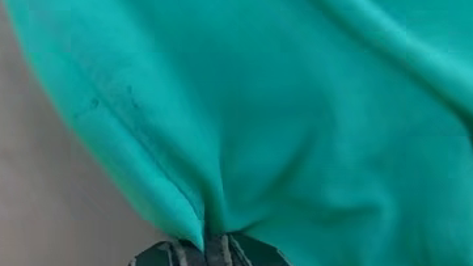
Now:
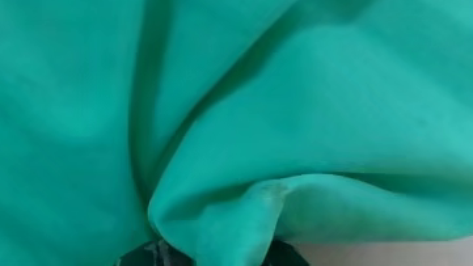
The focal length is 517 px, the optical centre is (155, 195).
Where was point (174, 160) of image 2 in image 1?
moved
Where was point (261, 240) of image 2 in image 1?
moved
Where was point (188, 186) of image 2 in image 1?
moved
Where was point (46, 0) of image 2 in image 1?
out of view
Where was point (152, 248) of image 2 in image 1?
on the gripper
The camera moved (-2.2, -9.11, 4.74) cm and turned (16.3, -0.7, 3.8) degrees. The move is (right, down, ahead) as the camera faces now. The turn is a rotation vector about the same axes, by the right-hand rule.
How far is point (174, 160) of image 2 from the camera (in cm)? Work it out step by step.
Match in image 1: it moved, so can't triangulate
Depth ≈ 8.6 cm
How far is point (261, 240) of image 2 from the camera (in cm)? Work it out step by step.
Match in image 1: it moved, so can't triangulate
Depth ≈ 7.2 cm
